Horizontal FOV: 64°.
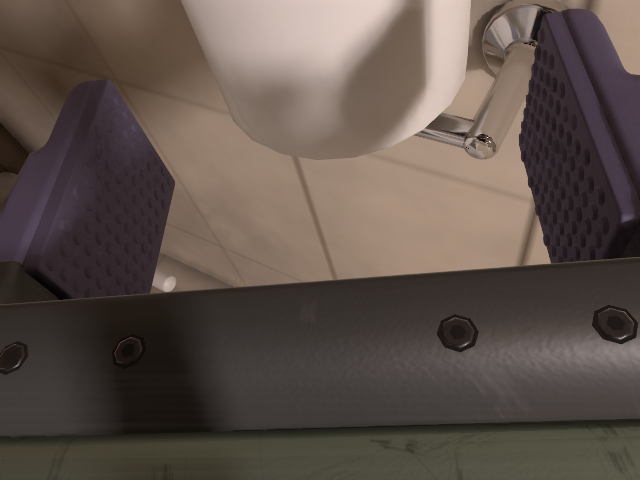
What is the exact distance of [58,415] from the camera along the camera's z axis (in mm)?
66

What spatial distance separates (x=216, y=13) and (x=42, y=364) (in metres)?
0.125

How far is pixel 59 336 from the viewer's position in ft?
0.240

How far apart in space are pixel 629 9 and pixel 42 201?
235mm

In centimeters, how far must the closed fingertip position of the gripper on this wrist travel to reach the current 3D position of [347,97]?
5.0

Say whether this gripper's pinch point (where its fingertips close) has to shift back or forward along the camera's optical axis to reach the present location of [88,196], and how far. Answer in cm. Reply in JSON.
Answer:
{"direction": "back", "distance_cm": 2.0}

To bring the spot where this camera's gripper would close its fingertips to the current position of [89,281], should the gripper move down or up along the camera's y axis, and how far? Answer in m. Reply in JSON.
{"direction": "down", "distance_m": 0.040}

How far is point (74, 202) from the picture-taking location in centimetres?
10.3

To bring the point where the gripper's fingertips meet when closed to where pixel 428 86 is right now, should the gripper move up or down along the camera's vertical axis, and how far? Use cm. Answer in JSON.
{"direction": "up", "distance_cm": 2.3}

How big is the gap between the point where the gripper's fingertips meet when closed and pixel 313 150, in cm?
7.0

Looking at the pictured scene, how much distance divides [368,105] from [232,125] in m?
0.298

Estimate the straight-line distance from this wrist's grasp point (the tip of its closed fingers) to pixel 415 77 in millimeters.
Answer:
64

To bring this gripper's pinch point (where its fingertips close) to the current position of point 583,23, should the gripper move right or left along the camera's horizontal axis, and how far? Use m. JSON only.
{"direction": "right", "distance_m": 0.049}

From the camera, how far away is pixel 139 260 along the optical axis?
12.4 centimetres

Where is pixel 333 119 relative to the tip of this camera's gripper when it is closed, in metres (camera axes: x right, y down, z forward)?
(0.003, -0.011, 0.055)

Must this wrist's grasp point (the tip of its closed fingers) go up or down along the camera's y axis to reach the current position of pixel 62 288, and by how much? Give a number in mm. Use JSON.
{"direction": "down", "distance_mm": 41}

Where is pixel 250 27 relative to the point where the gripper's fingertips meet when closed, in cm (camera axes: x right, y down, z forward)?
(-2.3, -3.3, 3.0)

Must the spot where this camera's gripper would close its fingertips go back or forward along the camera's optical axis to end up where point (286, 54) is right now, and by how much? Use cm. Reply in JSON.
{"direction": "forward", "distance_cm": 3.4}

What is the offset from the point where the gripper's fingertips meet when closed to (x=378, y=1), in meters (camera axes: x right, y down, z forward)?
(0.015, -0.037, 0.021)

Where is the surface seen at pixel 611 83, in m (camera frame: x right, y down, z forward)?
(0.050, -0.027, 0.089)
